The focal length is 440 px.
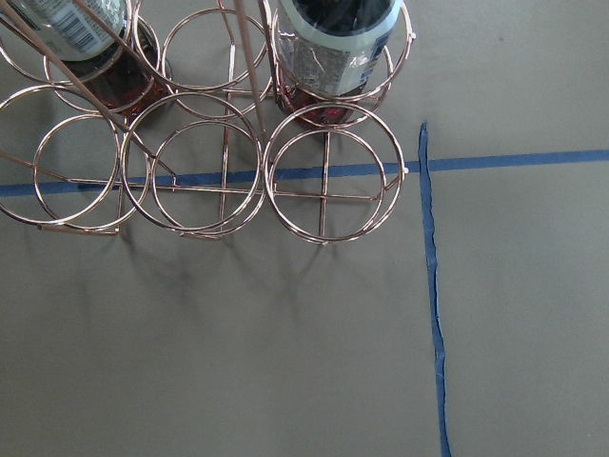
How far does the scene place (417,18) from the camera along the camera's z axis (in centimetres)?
39.4

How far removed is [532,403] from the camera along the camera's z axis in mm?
375

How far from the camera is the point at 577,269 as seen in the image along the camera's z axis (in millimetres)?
382

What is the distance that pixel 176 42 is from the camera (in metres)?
0.390

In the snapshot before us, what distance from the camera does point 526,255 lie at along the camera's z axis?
0.382 meters

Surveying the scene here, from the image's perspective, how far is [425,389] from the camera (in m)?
0.375

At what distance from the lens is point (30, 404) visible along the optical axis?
37.1 centimetres

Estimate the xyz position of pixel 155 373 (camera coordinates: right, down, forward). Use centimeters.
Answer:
(-12.6, 12.0, 37.3)

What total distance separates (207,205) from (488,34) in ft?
0.954

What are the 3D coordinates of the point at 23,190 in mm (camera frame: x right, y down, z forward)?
(-243, -35, 381)

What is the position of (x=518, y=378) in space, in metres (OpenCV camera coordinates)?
(0.181, 0.125, 0.376)

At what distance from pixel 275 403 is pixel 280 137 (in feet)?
0.744

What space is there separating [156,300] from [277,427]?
0.148 m

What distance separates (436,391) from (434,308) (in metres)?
0.070

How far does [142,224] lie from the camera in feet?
1.249

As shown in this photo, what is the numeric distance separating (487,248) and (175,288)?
10.64 inches

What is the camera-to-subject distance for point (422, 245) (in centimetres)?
38.2

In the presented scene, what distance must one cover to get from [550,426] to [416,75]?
323 millimetres
